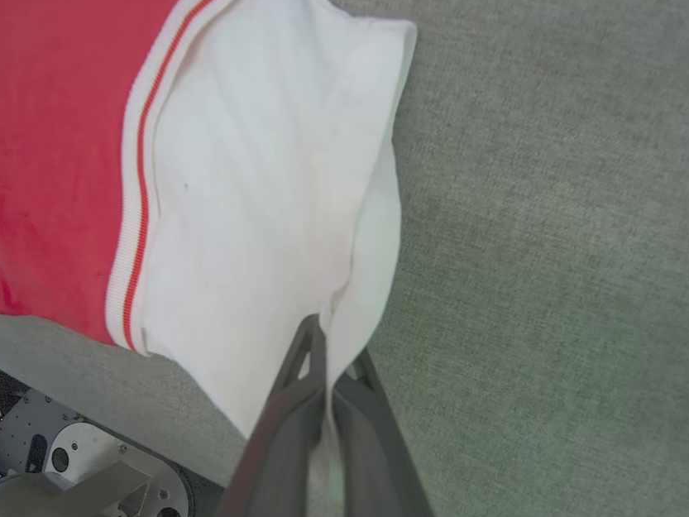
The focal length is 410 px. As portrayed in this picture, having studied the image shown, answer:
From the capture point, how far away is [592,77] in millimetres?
120

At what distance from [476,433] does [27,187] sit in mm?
187

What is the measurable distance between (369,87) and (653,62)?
0.080 metres

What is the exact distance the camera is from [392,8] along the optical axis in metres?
0.127

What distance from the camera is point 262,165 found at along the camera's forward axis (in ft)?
0.411

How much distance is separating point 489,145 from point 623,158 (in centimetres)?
3.7

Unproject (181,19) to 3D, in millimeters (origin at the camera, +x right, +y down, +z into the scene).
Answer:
(-53, -77, 127)

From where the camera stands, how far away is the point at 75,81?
0.145 metres

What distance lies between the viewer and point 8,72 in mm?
152

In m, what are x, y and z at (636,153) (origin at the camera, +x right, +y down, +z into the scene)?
(0.082, -0.030, 0.118)

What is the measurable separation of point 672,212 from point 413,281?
74 mm

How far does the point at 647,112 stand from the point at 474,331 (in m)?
0.079

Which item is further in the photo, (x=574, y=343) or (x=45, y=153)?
(x=45, y=153)

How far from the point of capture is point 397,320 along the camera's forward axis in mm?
131

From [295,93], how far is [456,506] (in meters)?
0.137

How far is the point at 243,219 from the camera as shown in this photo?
0.128m

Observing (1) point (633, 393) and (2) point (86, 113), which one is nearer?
(1) point (633, 393)

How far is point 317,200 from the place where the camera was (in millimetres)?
120

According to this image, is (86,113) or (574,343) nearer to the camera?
(574,343)

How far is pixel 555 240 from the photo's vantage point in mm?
122

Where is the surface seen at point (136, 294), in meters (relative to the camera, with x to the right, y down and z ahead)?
(-0.074, 0.013, 0.140)
